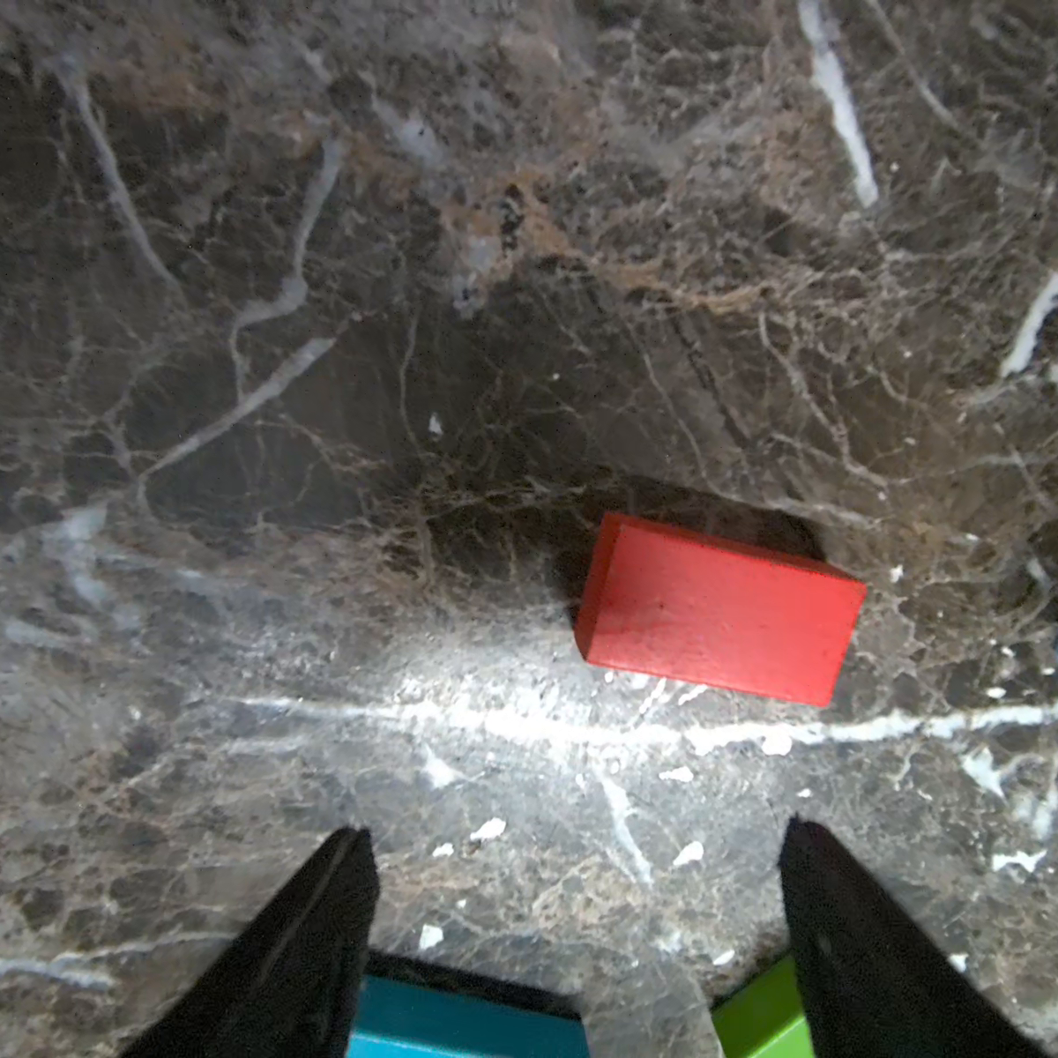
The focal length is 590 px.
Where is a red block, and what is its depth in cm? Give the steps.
Position in the image: (710, 611)
Endpoints: (703, 682), (737, 543)
Apparent size = √((737 - 703)² + (682 - 543)²) = 143 px
True size ≈ 3.0 cm
Depth = focal length · true size / apparent size = 590 · 3.0 / 143 = 12.4 cm
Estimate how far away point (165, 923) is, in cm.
13.5
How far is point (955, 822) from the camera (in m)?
0.169
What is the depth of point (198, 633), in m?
0.125
